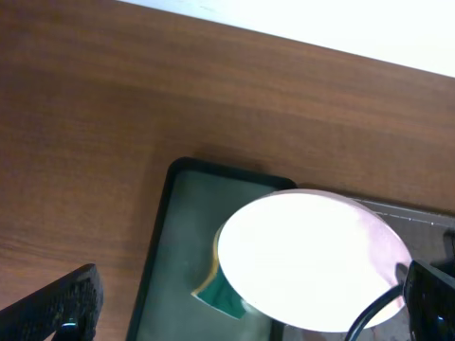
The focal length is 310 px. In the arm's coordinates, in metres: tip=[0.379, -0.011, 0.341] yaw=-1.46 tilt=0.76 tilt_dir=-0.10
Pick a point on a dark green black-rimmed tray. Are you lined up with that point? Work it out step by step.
Dark green black-rimmed tray: at (209, 188)
Spot straight below the gripper: (205, 264)
Error right in the picture ≈ 0.002 m
Error up in the picture ≈ 0.106 m
Picture right, in the arm's axes = (cos(yaw), sin(yaw)) = (cos(-1.46), sin(-1.46)) = (0.111, -0.994)
Picture up, in the arm's axes = (-sin(yaw), cos(yaw)) = (0.994, 0.111)
Move = error right · picture right + error up · picture up = 0.002 · (0.111, -0.994) + 0.106 · (0.994, 0.111) = (0.106, 0.010) m
New position = tip + move = (0.379, -0.011) + (0.106, 0.010) = (0.485, -0.001) m
Distance to move = √(0.106² + 0.010²) = 0.106 m
Lined up (within 0.02 m)? 0.106 ≥ 0.02, so no
